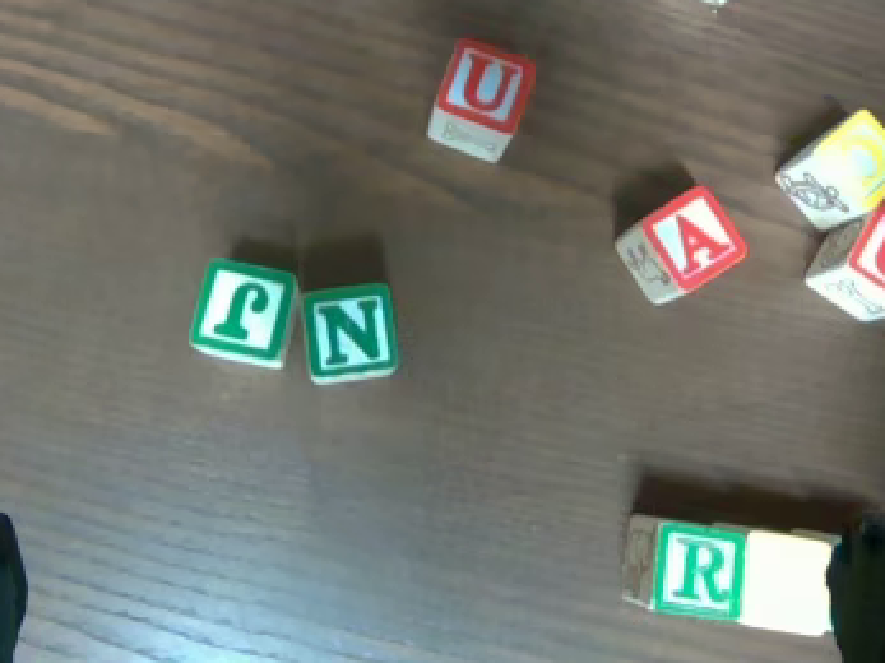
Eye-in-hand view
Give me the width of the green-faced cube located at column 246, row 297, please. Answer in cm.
about 3.0cm

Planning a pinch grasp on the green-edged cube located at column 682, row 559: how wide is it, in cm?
about 3.8cm

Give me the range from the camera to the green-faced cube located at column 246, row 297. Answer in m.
about 0.273m

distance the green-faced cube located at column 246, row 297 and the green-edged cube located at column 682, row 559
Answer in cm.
about 16.6cm

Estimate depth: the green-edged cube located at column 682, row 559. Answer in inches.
about 10.6in

